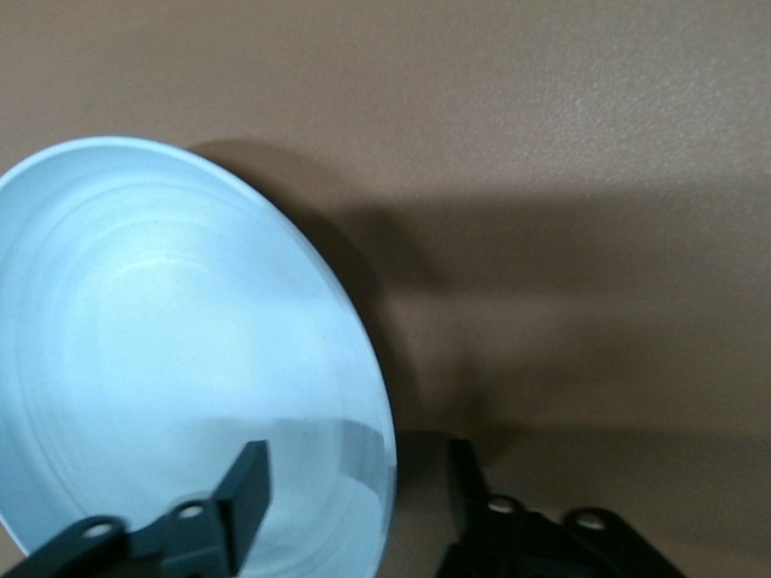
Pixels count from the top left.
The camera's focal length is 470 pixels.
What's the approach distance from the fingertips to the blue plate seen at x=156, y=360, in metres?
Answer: Around 0.04 m forward.
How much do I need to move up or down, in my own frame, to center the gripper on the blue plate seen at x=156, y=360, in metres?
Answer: 0.03 m up in the wrist view.
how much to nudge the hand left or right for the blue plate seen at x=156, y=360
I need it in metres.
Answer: Looks like 0.09 m left.
